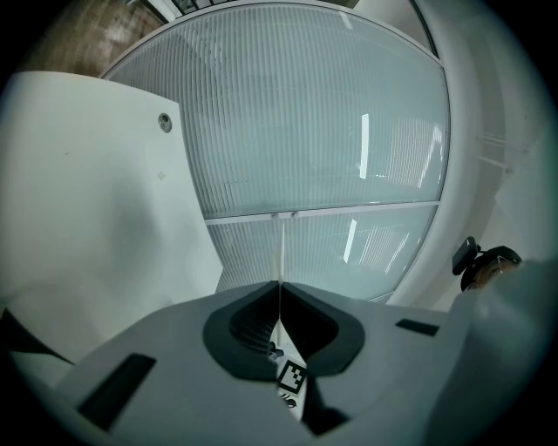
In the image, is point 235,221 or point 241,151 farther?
point 235,221

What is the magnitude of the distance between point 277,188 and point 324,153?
264mm

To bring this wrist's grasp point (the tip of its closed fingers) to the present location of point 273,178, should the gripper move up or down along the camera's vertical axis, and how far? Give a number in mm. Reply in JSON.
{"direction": "up", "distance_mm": 245}

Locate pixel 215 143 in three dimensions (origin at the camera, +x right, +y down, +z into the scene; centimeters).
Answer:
(-26.9, -32.9, 47.6)

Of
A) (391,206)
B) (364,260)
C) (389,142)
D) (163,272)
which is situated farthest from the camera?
(364,260)

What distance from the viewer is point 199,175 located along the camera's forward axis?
53.0cm

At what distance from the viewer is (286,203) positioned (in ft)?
2.064

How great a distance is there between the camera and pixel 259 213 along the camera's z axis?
62.3 centimetres

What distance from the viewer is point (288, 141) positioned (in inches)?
19.56

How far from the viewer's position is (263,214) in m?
0.610

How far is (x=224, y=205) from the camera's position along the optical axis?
60.9cm

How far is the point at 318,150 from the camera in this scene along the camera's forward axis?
0.519 meters

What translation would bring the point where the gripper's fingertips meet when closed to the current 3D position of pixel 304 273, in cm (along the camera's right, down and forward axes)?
(16.3, 30.4, 74.8)

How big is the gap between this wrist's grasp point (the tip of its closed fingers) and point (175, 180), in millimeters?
476

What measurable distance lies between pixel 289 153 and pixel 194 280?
63.3 cm

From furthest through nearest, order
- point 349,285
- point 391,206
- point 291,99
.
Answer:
point 349,285
point 391,206
point 291,99

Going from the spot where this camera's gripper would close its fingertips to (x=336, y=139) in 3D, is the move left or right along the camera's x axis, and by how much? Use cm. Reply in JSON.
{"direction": "right", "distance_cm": 23.9}

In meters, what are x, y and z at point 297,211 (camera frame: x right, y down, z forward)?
(0.086, -0.047, 0.620)

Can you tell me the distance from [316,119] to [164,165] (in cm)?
57.9

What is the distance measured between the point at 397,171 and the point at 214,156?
94.3 cm

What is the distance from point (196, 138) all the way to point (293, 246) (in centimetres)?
72.5

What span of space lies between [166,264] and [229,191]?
15.62 inches

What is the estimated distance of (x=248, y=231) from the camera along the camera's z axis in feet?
2.219

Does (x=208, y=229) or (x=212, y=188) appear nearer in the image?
(x=212, y=188)

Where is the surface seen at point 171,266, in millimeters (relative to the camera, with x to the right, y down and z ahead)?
(-324, 138, 317)

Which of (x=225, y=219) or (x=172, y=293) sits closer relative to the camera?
(x=172, y=293)

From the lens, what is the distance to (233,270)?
31.62 inches
